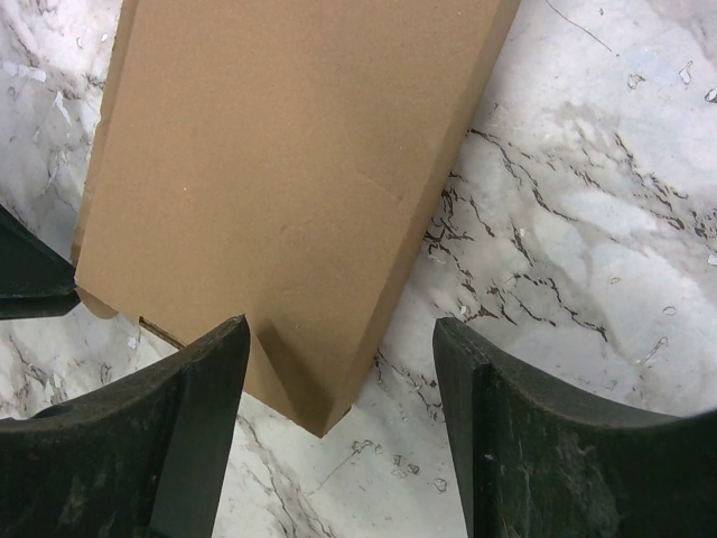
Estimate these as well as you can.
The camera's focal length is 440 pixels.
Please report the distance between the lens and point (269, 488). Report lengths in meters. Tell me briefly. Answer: The estimated depth of point (269, 488) from the camera is 0.207 meters.
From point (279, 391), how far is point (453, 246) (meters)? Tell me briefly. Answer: Straight-line distance, point (279, 391) to point (453, 246): 0.083 meters.
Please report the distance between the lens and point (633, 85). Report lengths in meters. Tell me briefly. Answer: From the viewpoint of this photo, point (633, 85) is 0.139 meters away.
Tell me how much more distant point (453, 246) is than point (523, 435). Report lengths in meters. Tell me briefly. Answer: The difference in camera distance, point (453, 246) minus point (523, 435), is 0.092 meters.
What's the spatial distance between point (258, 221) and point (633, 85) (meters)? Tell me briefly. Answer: The actual distance between point (258, 221) and point (633, 85) is close to 0.131 meters.
